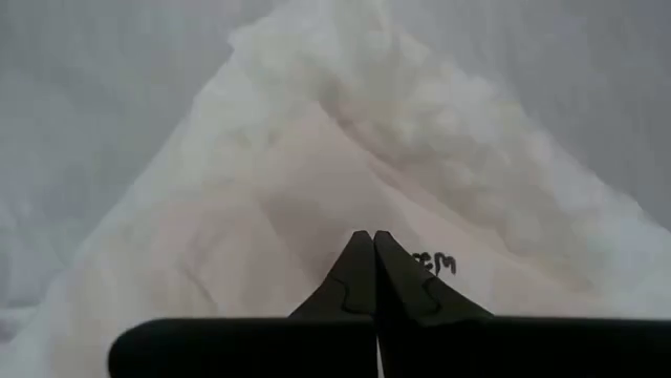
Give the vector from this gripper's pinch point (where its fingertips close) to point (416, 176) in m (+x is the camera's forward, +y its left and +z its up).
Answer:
(0.045, -0.024, 0.025)

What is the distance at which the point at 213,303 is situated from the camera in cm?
15.0

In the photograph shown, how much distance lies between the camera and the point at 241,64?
0.537 feet

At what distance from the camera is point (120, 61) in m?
0.17

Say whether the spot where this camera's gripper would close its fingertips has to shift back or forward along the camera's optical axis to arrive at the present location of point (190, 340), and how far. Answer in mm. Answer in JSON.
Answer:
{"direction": "back", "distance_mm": 75}

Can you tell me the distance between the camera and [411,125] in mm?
153

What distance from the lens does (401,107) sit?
155 millimetres

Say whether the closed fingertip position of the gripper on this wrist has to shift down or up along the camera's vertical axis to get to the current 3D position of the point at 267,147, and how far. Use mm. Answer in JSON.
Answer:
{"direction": "up", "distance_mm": 38}

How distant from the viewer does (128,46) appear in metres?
0.17

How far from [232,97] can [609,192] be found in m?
0.18

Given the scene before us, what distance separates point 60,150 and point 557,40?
9.70 inches

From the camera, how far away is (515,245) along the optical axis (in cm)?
14.9

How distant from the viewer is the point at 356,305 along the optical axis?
0.200 ft

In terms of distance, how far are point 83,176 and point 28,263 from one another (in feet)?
0.16

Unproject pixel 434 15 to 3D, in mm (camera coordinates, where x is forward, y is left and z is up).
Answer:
(158, -44, 83)

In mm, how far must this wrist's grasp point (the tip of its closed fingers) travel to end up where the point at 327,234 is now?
45

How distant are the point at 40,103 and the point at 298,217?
0.15 metres

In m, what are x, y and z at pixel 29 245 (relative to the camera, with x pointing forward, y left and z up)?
(0.165, 0.154, -0.027)

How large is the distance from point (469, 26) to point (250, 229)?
0.14 metres

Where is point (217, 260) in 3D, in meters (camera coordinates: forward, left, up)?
(0.153, 0.056, -0.032)

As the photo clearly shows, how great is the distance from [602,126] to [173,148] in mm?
198

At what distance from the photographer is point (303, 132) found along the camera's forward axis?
156 millimetres
